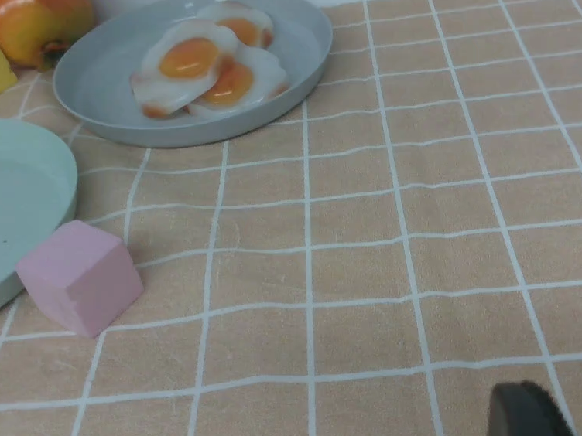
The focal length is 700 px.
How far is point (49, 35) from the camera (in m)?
0.483
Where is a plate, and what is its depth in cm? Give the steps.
Pixel: (94, 69)
Edges: (56, 94), (330, 44)
Size in pixels = √((330 − 56)² + (94 − 44)²) = 279 px
Physical size ≈ 18.2 cm
Depth = focal length × physical size ÷ size in pixels = 700 × 18.2 ÷ 279 = 45.7 cm
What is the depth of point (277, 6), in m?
0.514
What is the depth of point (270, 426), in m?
0.272
